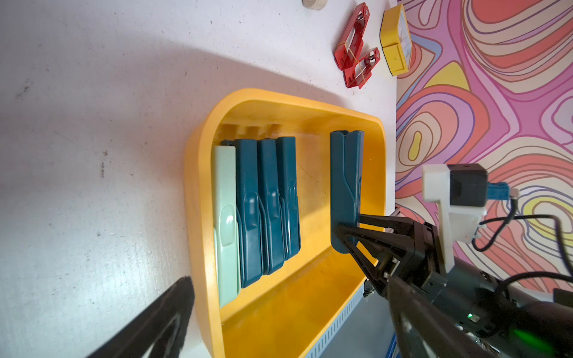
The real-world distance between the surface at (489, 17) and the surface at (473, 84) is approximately 15.6 centimeters.
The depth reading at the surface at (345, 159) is 23.1 centimeters.
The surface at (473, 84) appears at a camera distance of 56.5 centimeters.
